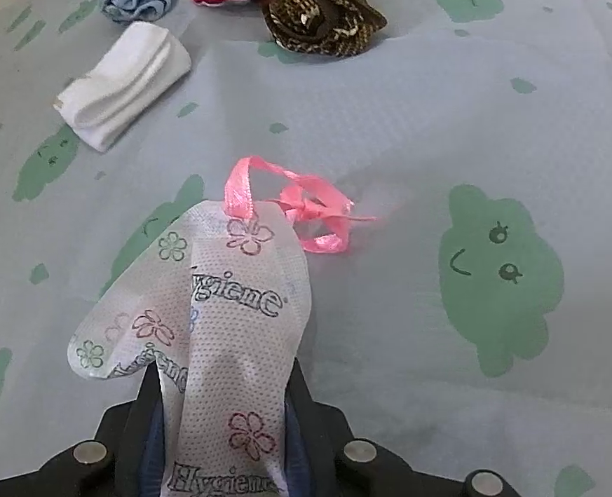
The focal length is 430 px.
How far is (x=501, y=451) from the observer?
0.109m

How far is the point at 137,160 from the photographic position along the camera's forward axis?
0.209 meters

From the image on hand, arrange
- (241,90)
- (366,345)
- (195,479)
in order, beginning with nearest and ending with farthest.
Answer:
1. (195,479)
2. (366,345)
3. (241,90)

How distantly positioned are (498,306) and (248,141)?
0.423ft

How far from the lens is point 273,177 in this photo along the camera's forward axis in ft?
0.587

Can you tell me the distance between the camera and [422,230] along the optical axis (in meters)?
0.152

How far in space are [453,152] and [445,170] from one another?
0.010 metres

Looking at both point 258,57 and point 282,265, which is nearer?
point 282,265

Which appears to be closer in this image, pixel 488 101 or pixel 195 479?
pixel 195 479

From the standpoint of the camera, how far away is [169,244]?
0.379 ft

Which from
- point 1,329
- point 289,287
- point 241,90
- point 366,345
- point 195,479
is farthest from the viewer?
point 241,90

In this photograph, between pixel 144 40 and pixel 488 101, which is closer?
pixel 488 101

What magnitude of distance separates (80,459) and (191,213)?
0.073m

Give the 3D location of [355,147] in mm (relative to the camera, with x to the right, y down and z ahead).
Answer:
(22, -42, 179)

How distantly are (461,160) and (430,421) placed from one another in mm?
99

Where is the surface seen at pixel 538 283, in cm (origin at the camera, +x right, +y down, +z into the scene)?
(8.0, 1.1, 13.2)

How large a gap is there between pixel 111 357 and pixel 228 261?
4.0cm

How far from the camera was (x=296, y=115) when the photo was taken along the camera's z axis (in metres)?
0.197

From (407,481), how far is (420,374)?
0.058 metres

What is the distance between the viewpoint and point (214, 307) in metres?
0.103

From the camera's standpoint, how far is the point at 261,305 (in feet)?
0.353

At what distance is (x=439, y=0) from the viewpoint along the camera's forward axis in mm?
229

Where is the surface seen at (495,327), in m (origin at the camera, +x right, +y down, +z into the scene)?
(0.062, 0.024, 0.129)
